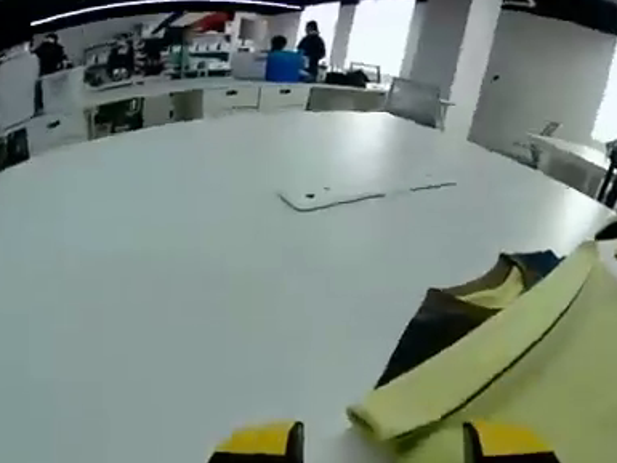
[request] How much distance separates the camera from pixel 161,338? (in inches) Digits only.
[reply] 7.7
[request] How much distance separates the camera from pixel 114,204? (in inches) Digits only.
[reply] 14.6
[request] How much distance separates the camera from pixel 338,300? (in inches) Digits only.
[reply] 9.4
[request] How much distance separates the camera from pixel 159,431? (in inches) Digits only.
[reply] 5.5
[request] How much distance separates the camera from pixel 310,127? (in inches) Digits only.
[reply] 30.7
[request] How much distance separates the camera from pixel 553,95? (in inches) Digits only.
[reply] 135.8
